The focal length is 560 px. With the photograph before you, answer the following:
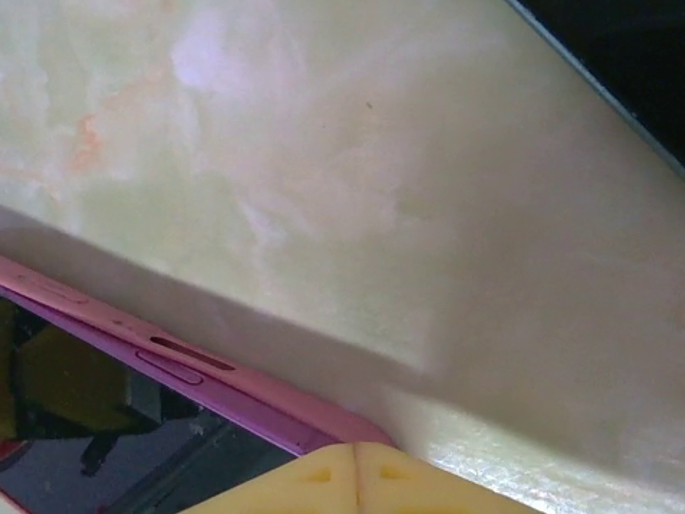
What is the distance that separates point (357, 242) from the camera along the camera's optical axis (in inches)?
4.19

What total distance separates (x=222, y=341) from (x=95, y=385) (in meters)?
0.034

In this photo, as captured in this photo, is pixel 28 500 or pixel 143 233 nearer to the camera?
pixel 143 233

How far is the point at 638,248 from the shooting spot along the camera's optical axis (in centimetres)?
8.5

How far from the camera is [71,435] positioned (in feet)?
0.466

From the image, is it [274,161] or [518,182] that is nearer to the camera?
[518,182]

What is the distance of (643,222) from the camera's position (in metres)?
0.084

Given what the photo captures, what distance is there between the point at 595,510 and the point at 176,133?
0.359 ft

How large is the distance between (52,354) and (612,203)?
0.426 feet

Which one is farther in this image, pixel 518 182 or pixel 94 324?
pixel 94 324

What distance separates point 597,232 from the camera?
87 mm

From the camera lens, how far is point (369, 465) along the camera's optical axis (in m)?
0.081

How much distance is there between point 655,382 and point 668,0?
0.056m

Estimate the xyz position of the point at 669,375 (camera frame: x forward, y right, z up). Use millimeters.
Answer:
(86, 51, -18)

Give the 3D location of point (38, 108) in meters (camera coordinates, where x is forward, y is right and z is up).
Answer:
(0.140, -0.077, 0.037)

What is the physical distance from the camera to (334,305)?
0.367 ft

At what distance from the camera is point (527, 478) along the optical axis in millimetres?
101
